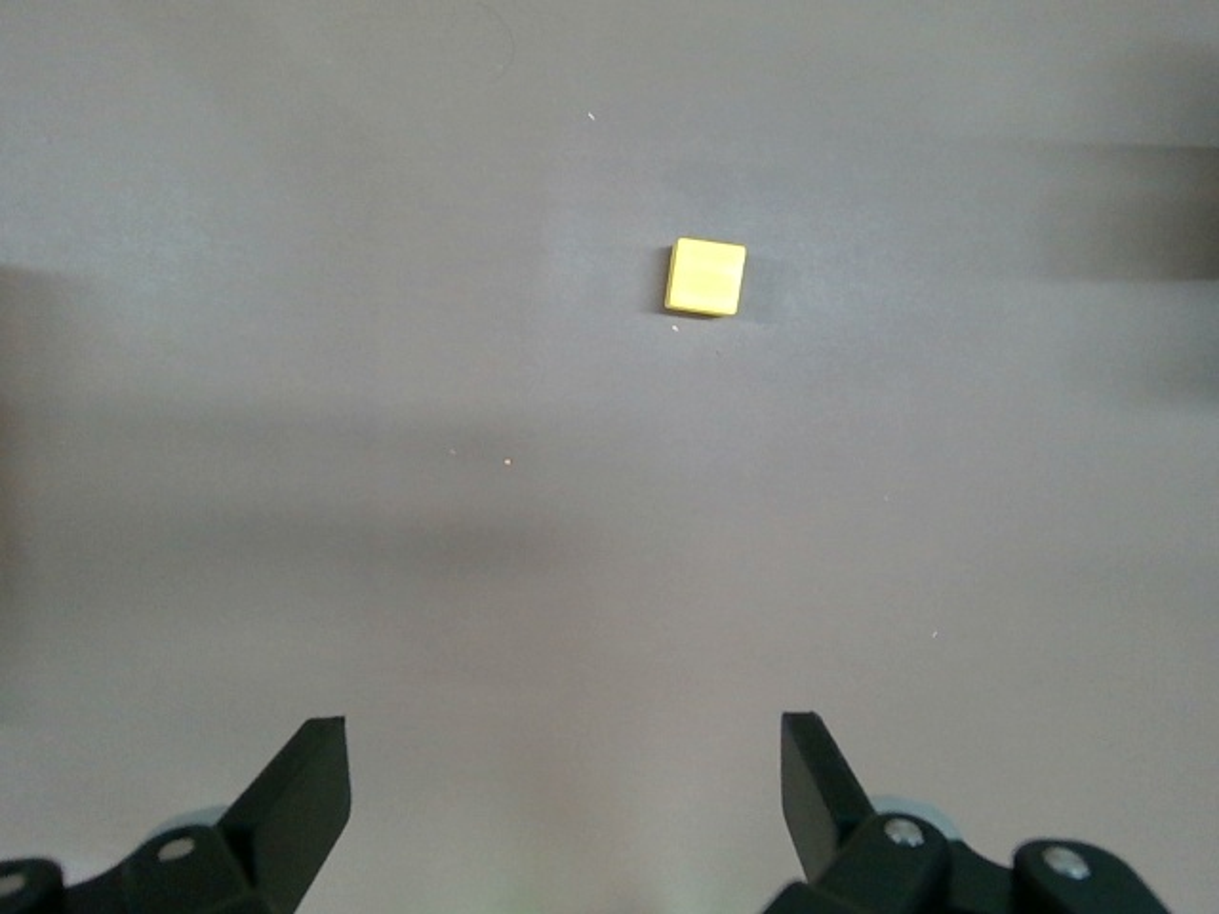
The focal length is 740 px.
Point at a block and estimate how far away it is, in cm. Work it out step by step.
Location: (705, 278)
Edge pixels: (664, 274), (742, 283)
Apparent size = √((742 - 664)² + (283 - 274)²) = 79 px
Real size ≈ 5.7 cm
Distance = focal length × real size / apparent size = 740 × 5.7 / 79 = 53.4 cm
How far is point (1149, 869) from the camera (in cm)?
66.3
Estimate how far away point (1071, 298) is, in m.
0.581
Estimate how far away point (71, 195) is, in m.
0.568
